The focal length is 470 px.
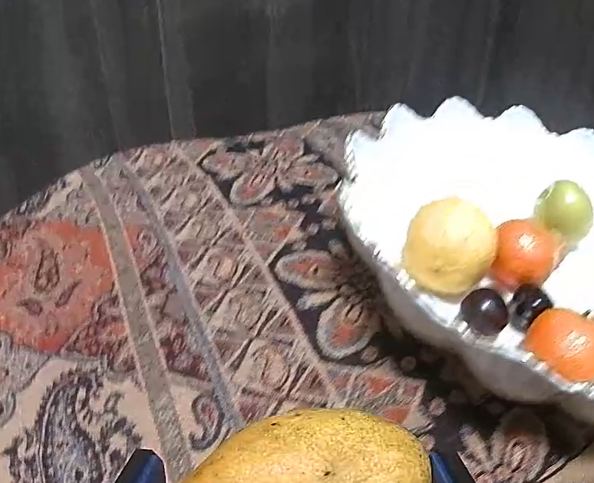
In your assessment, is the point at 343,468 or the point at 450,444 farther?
the point at 450,444

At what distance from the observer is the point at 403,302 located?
202 millimetres

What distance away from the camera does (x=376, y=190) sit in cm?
28.8

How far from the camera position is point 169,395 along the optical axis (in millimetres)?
218

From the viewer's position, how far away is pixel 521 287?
25.2cm

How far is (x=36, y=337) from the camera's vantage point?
0.242 metres

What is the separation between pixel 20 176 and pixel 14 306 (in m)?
0.237

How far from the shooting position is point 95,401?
8.33 inches

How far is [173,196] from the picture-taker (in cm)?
35.5

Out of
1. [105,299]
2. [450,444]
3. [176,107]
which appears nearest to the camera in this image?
[450,444]

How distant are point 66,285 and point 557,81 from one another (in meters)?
0.580

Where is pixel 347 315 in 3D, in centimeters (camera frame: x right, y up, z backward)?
(2.9, -4.2, -26.4)

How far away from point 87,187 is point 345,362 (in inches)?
10.44

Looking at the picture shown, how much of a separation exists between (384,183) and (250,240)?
0.313 ft

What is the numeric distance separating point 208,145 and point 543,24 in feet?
1.461

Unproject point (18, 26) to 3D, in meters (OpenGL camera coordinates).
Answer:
(-0.252, 0.214, -0.353)

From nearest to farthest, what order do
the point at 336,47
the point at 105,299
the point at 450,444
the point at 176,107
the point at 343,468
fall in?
the point at 343,468 → the point at 450,444 → the point at 105,299 → the point at 176,107 → the point at 336,47

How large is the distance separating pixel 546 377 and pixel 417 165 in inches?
7.96

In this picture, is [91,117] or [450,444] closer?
[450,444]

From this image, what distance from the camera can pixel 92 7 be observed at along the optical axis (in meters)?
0.378

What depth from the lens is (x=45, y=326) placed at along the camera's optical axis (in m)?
0.249

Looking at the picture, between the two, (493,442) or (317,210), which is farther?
(317,210)

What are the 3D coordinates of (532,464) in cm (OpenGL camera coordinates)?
(11.6, -10.3, -19.0)
